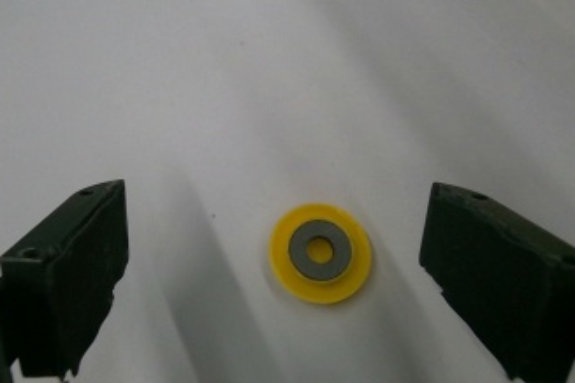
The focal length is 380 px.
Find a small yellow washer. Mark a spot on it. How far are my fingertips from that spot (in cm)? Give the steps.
Where the fingertips would meet: at (267, 194), depth: about 11.2 cm
Small yellow washer: at (326, 290), depth: about 10.9 cm
Forward = object depth - fingertip depth = 10.9 - 11.2 = -0.3 cm
Right of the fingertips: about 1.7 cm
Down from the fingertips: about 2.8 cm
Straight-line distance = sqrt(forward^2 + right^2 + down^2) = sqrt((-0.3)^2 + 1.7^2 + 2.8^2) = 3.3 cm
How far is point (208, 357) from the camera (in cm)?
10.9
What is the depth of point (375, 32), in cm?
15.1
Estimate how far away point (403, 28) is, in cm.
15.0
